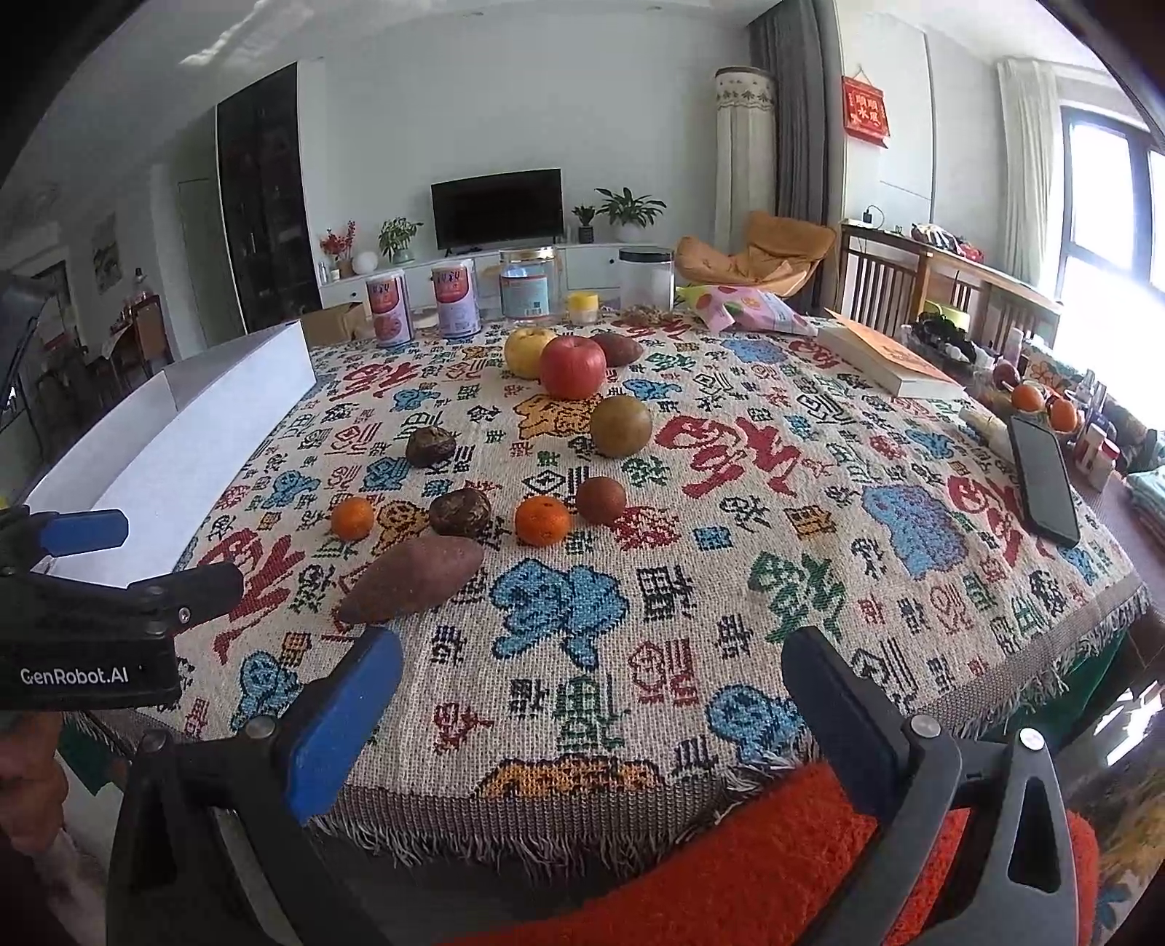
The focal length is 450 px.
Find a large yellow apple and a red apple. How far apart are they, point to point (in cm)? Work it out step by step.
Large yellow apple: pixel (523, 343), depth ~ 45.7 cm
Red apple: pixel (572, 366), depth ~ 40.6 cm
Gap across the image ~ 7.0 cm
Depth gap = 45.7 - 40.6 = 5.1 cm
Distance = sqrt(gap across the image**2 + depth gap**2) = sqrt(7.0**2 + 5.1**2) = 8.7 cm
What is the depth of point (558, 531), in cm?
26.7
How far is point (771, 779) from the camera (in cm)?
15.4
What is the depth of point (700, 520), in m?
0.288
